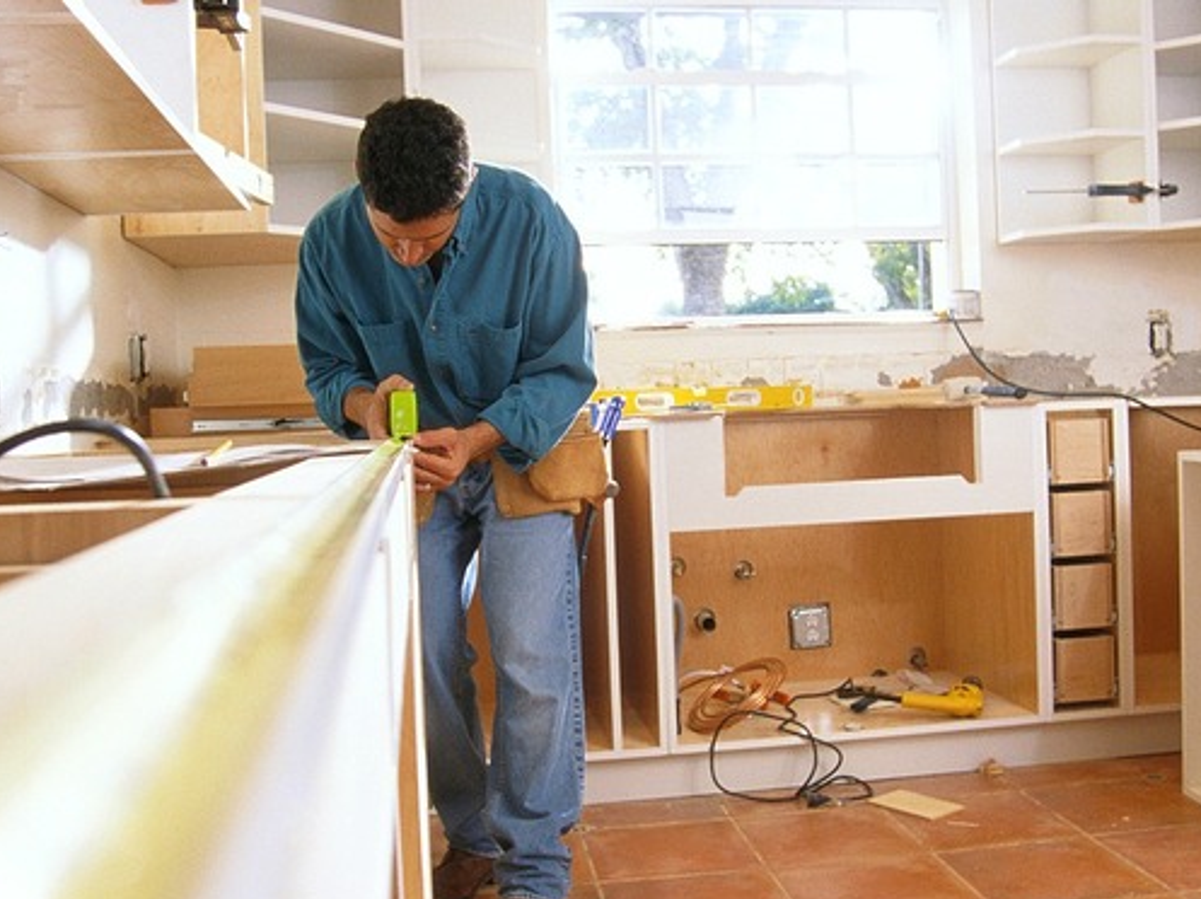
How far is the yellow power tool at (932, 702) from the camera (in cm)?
297.3
